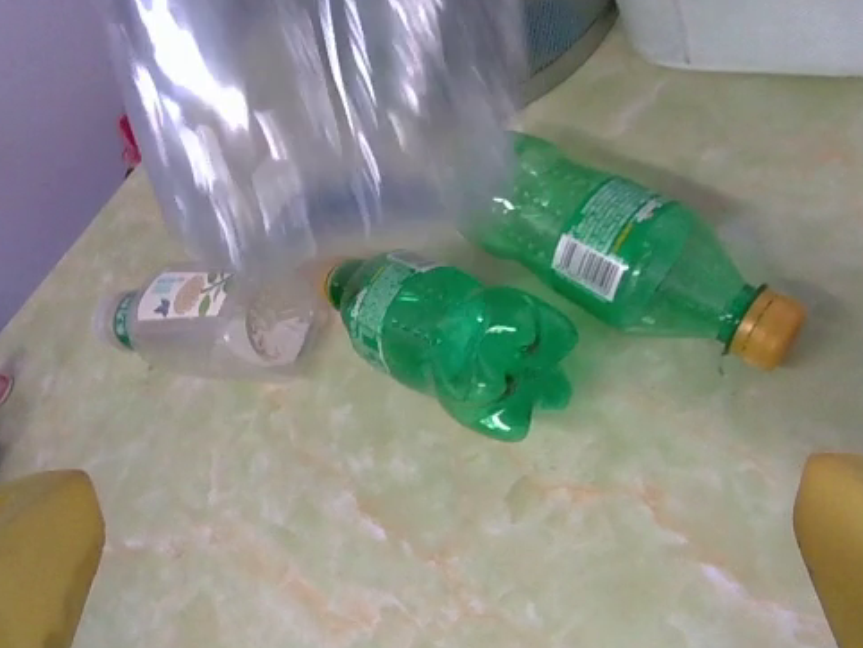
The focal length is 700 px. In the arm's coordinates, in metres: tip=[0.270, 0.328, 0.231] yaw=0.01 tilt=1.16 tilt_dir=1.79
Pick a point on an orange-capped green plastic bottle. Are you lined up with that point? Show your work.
Orange-capped green plastic bottle: at (482, 348)
Going straight down, the gripper lands: below the image
Gap right in the image ≈ -0.050 m
Gap up in the image ≈ 0.104 m
Image right, in the arm's axes = (cos(yaw), sin(yaw)) = (cos(0.01), sin(0.01)) = (1.000, 0.010)
Image up, in the arm's axes = (-sin(yaw), cos(yaw)) = (-0.010, 1.000)
Move = gap right * image right + gap up * image up = -0.050 * (1.000, 0.010) + 0.104 * (-0.010, 1.000) = (-0.051, 0.103) m
Target = tip + move = (0.270, 0.328) + (-0.051, 0.103) = (0.219, 0.431) m
Distance to move = sqrt((-0.051)^2 + 0.103^2) = 0.115 m
Lined up (within 0.02 m)? 0.115 >= 0.02, so no
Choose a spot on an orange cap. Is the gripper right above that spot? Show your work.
Orange cap: at (769, 330)
Going straight down, the gripper lands: below the image
Gap right in the image ≈ 0.052 m
Gap up in the image ≈ 0.102 m
Image right, in the arm's axes = (cos(yaw), sin(yaw)) = (cos(0.01), sin(0.01)) = (1.000, 0.010)
Image up, in the arm's axes = (-sin(yaw), cos(yaw)) = (-0.010, 1.000)
Move = gap right * image right + gap up * image up = 0.052 * (1.000, 0.010) + 0.102 * (-0.010, 1.000) = (0.051, 0.103) m
Target = tip + move = (0.270, 0.328) + (0.051, 0.103) = (0.321, 0.431) m
Distance to move = sqrt(0.051^2 + 0.103^2) = 0.115 m
Lined up (within 0.02 m)? 0.115 >= 0.02, so no
